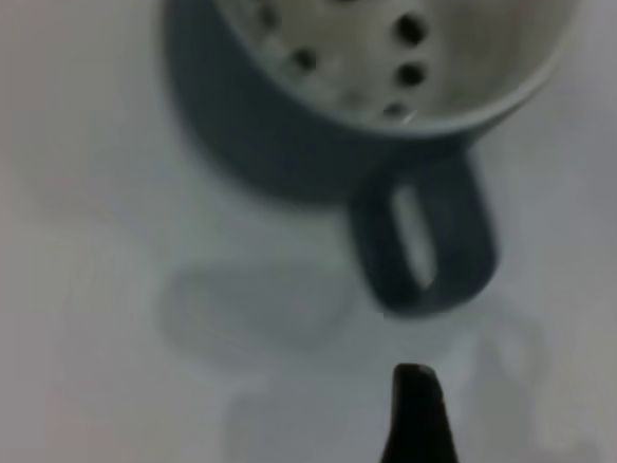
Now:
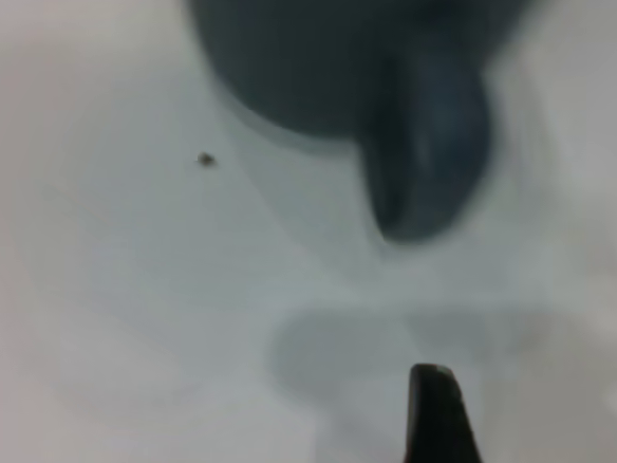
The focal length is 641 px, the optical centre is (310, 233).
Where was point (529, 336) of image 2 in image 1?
out of view
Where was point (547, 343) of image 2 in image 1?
out of view
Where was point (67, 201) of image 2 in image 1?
out of view
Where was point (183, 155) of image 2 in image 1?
out of view
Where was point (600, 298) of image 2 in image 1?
out of view
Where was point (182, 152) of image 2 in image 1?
out of view
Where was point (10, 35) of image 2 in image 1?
out of view
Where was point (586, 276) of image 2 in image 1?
out of view
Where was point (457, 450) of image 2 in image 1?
on the gripper
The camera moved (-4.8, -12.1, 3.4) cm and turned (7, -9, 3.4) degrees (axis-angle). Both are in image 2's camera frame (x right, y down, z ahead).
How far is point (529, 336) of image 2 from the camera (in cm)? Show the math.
Match in image 1: out of view, so can't triangulate
Estimated depth: about 19.6 cm
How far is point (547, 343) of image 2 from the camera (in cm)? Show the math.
Match in image 1: out of view, so can't triangulate
Estimated depth: about 19.6 cm
